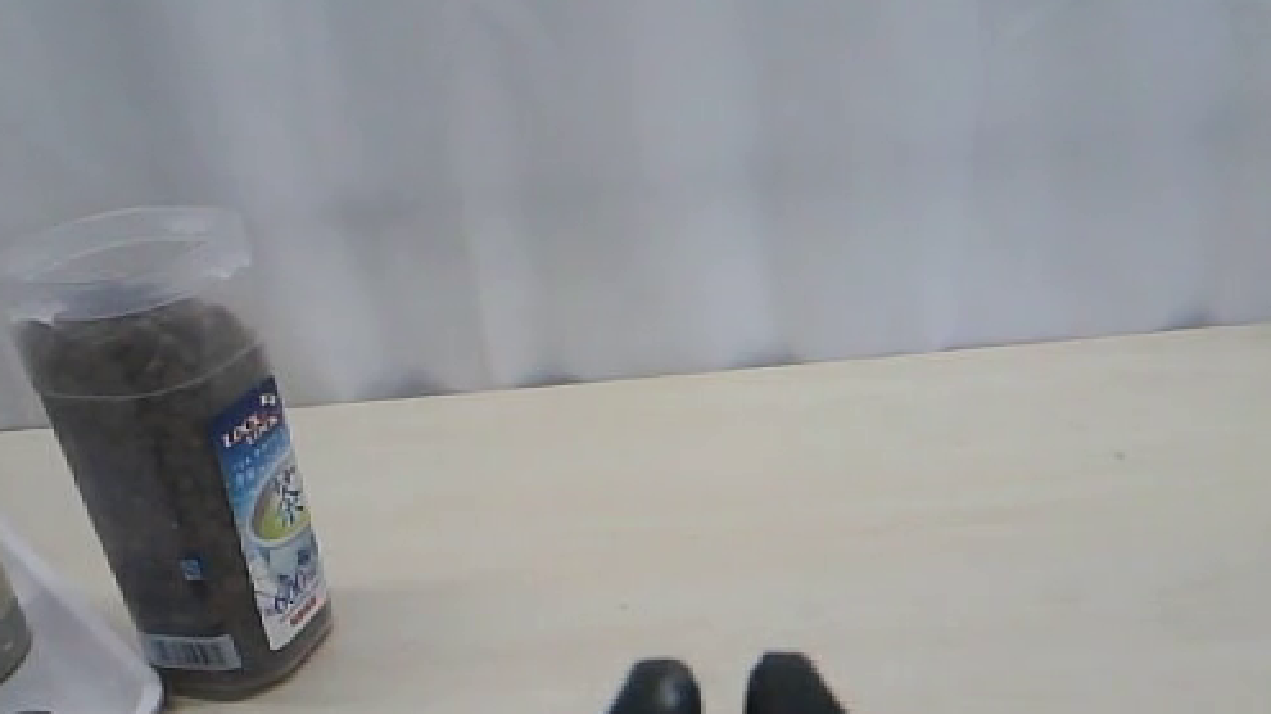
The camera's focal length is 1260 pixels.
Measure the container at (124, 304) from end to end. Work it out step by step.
Real span ≈ 17.8 cm
Edge pixels: (99, 218), (292, 669)
Apparent span = sqrt((292 - 99)^2 + (669 - 218)^2) = 491 px
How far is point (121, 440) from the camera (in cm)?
42.3
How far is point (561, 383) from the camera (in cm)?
72.4
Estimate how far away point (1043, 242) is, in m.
0.68
